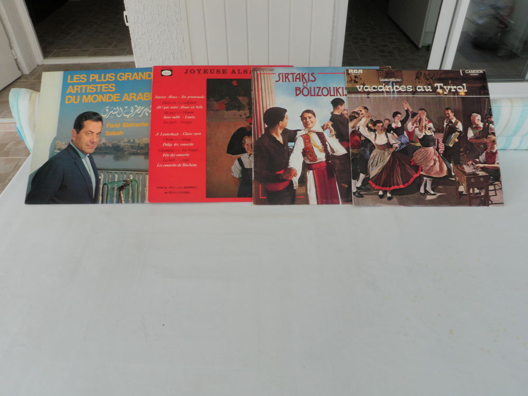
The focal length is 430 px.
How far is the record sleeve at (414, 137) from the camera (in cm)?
91.7
